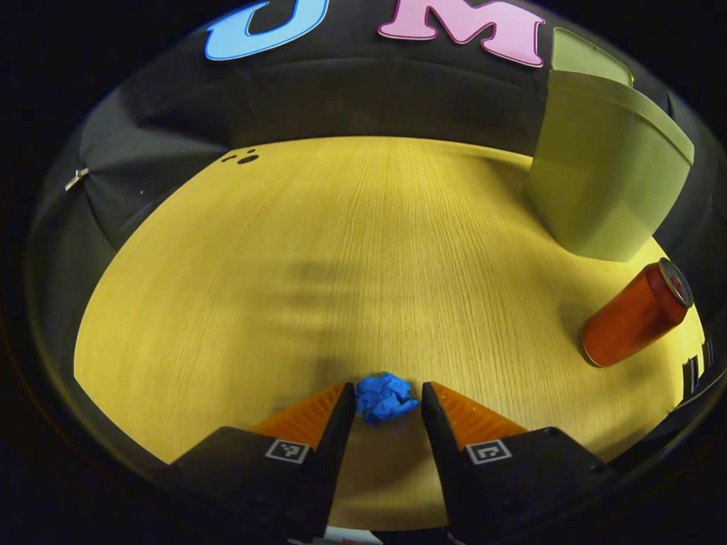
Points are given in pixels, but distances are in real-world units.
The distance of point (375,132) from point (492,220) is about 16.2 inches.
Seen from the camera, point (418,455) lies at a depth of 4.3 inches.
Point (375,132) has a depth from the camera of 19.6 inches.
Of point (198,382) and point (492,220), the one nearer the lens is point (198,382).
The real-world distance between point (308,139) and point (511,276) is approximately 22.8 inches.
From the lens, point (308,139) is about 20.6 inches away.
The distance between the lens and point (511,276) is 8.2 inches.
